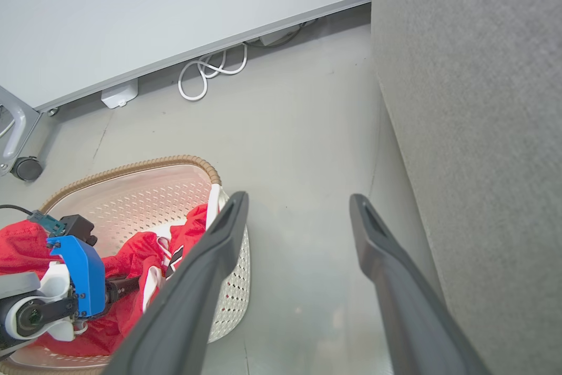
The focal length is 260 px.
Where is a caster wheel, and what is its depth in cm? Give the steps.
Position in the image: (27, 168)
Opposite edges: (21, 180), (33, 156)
Size in pixels = sqrt((33 - 21)**2 + (180 - 156)**2) = 27 px
Actual size ~ 6.6 cm
Depth = focal length * actual size / size in pixels = 260 * 6.6 / 27 = 63.6 cm
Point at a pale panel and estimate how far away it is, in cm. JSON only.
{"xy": [124, 32], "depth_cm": 54.0}
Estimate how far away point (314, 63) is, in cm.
59.4
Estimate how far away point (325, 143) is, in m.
0.482
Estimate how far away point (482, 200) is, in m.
0.139
